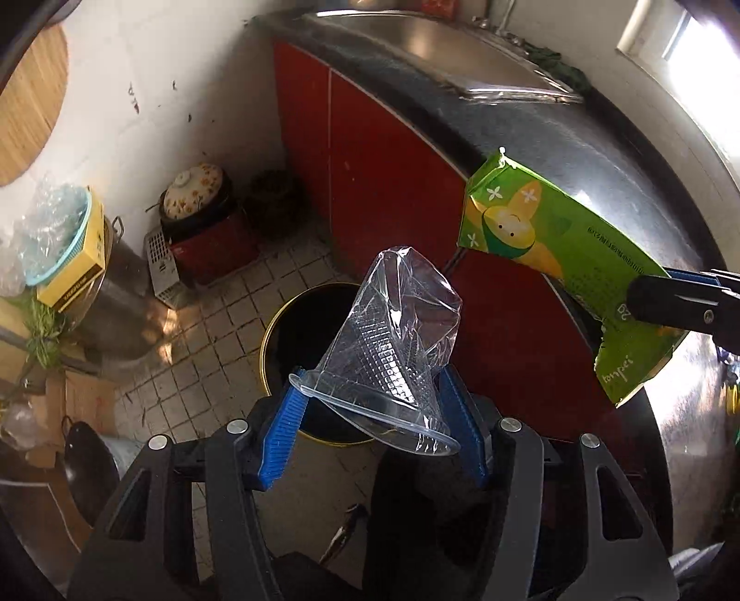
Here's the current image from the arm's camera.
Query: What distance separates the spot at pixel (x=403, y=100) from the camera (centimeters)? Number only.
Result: 24.5
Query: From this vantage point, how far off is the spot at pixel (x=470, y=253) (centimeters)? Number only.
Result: 35.0
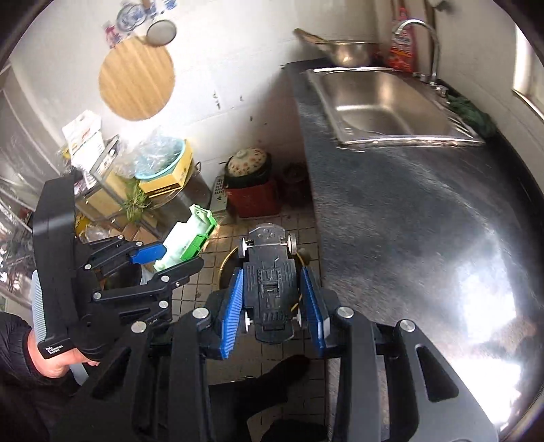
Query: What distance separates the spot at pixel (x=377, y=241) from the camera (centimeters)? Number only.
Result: 24.0
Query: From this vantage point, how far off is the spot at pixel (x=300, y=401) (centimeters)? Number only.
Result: 67.5
